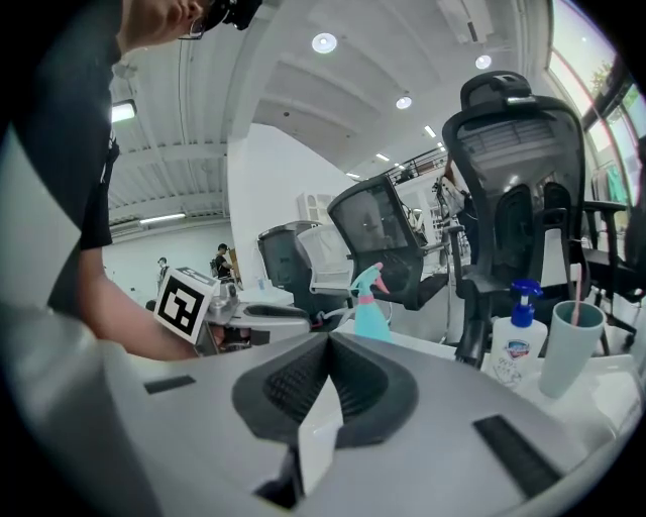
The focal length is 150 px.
Operator: How far away from the viewer does pixel x=298, y=249 sit? Roughly is fine. Write numbers in words.
Robot: One hundred thirty-eight centimetres
Operator: Distance of pixel x=377, y=293 from the lens? Roughly is fine. Write numbers in words.
Robot: Seventy-seven centimetres
Operator: Camera distance of pixel x=290, y=182? Roughly is fine. Write numbers in words.
Robot: Two hundred seventy-one centimetres
